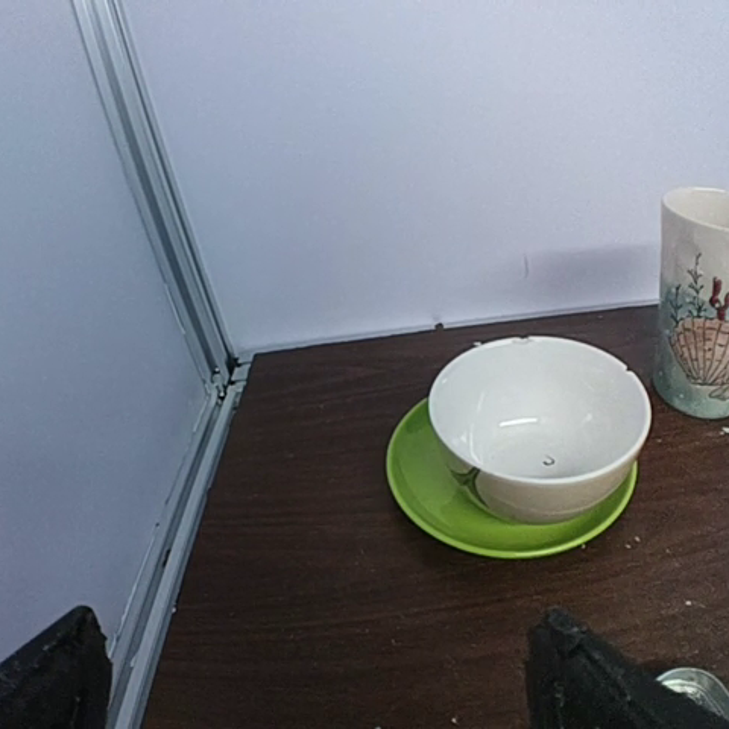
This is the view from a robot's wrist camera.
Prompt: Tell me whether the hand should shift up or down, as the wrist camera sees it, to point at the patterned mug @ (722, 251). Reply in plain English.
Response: Shift up, then it points at the patterned mug.

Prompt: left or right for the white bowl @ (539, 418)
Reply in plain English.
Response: Hmm, right.

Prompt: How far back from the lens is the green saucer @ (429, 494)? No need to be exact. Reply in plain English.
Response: Approximately 283 millimetres.

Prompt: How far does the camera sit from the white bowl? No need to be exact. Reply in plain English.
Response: It's 290 millimetres away.

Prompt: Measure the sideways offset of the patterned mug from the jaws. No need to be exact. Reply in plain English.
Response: Something like 225 millimetres right.

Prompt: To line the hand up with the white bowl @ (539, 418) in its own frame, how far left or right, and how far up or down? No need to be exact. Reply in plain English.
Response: Move 136 millimetres right and 55 millimetres down.

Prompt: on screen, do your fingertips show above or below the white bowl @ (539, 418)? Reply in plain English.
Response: The fingertips appear below the white bowl @ (539, 418) in the photo.

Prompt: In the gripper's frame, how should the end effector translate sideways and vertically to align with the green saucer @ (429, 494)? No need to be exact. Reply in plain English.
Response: Shift 64 millimetres right and 90 millimetres down.

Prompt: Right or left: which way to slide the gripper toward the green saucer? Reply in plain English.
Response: My answer: right.

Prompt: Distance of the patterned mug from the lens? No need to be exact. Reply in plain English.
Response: It's about 215 millimetres away.

